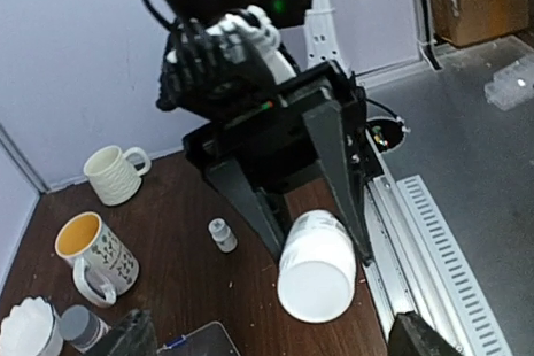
(1) If the orange-filled mug were nudged slightly rightward in the image, would it get farther sideways from the white bottle located at <317, 267>?
Solution: no
(2) With only rightward moves allowed in the camera's view, which of the orange-filled mug or the white bottle located at <317, 267> should be moved to close the gap between them?
Solution: the orange-filled mug
(3) Which of the orange-filled mug or the white bottle located at <317, 267> would a ball rolled straight from the camera at constant speed take longer to hit, if aimed at each in turn?
Solution: the orange-filled mug
(4) If the two objects were slid sideways until they lined up along the camera's line of sight, which would block the other from view, the orange-filled mug or the white bottle located at <317, 267>?
Solution: the white bottle
(5) For a product photo, which of the white bottle located at <317, 267> or the orange-filled mug would fit in the smaller light tent?
Solution: the white bottle
(6) Claim one: the white bottle located at <317, 267> is bigger than the orange-filled mug. Claim two: the orange-filled mug is bigger than the white bottle located at <317, 267>. Which claim is true, claim one or claim two?
Solution: claim two
